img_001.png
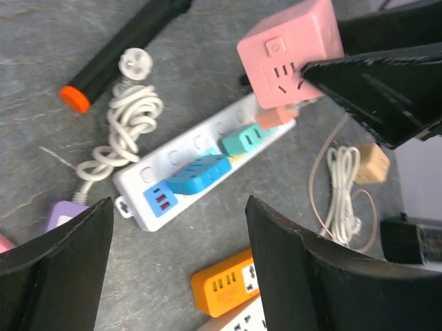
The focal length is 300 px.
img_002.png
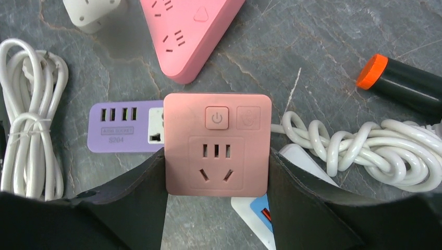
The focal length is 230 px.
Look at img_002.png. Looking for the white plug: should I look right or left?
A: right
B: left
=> B: left
